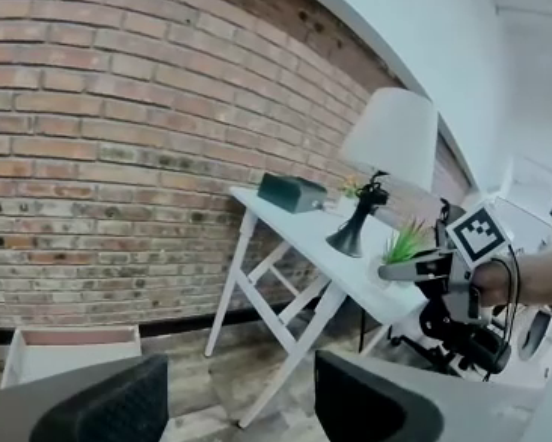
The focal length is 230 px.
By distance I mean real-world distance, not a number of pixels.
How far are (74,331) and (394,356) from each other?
1.824 meters

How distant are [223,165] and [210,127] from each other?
13.5 cm

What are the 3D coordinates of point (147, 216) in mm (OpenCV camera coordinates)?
(-420, -21, 674)

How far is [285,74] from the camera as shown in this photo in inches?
28.71

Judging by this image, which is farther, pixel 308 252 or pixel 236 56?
pixel 236 56

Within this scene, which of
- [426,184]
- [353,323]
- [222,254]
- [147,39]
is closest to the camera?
[426,184]

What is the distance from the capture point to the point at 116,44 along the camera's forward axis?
0.425 m

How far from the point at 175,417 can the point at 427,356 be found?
63.12 inches

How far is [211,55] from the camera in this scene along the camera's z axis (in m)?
0.576

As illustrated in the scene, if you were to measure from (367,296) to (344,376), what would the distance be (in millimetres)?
354

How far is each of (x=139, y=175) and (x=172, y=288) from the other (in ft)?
1.622

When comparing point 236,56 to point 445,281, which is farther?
point 236,56

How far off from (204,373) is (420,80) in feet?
5.408

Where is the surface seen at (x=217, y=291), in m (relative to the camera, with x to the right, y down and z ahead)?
(-0.270, 0.334, 1.011)

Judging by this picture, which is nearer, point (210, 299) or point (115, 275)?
point (115, 275)

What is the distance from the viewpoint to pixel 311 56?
2.449 ft

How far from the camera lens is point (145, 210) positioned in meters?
0.663

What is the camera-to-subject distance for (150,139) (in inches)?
22.99

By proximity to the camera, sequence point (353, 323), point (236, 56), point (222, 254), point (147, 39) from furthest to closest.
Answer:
point (353, 323)
point (222, 254)
point (236, 56)
point (147, 39)

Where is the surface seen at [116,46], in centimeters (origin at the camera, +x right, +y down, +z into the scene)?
(-38.7, -46.4, 42.7)

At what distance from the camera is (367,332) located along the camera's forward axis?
146.4cm

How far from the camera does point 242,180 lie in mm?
819

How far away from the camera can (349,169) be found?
3.687 ft
